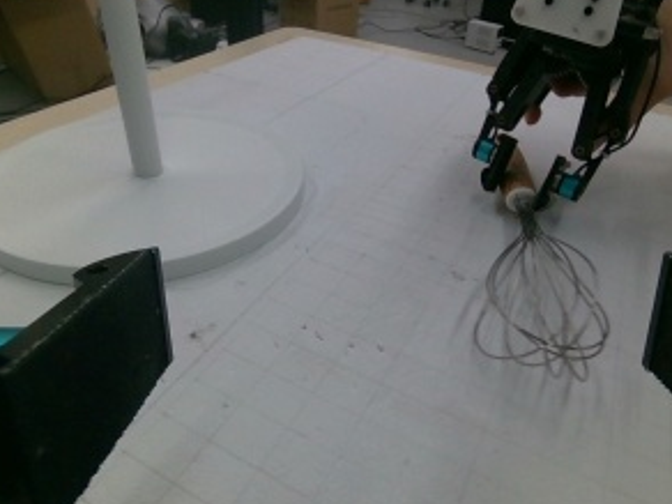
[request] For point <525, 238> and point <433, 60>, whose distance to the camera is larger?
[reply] point <433, 60>
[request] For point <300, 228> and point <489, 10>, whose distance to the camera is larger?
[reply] point <489, 10>
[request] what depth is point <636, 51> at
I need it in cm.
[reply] 28.0
